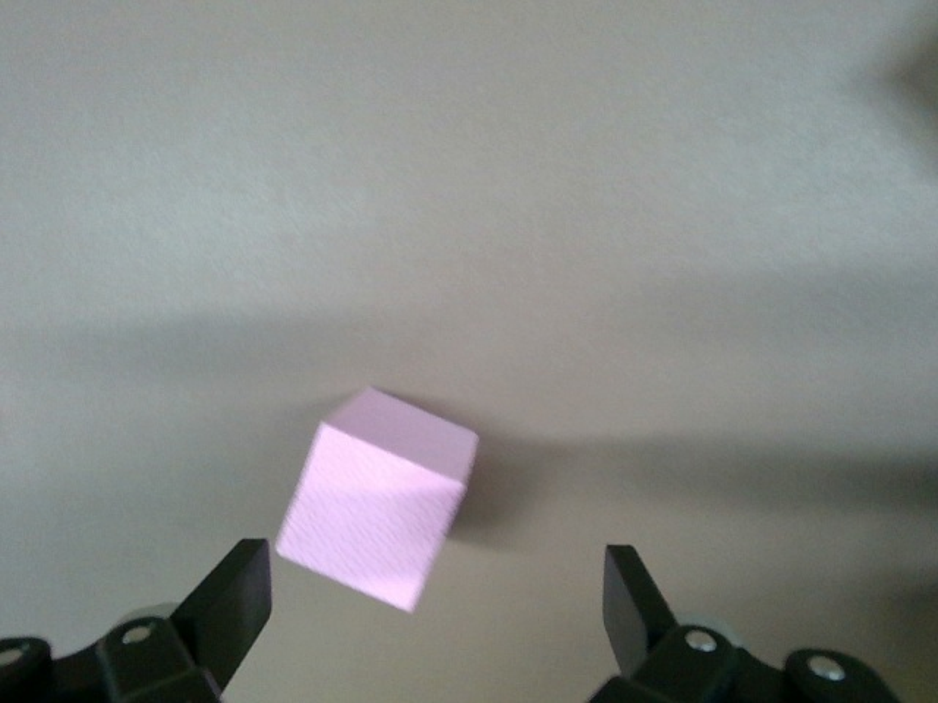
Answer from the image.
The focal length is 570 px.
Query: Edge to edge, how wide is the lilac block @ (x=386, y=475) (centimeters)? No need to be exact.
Result: 6
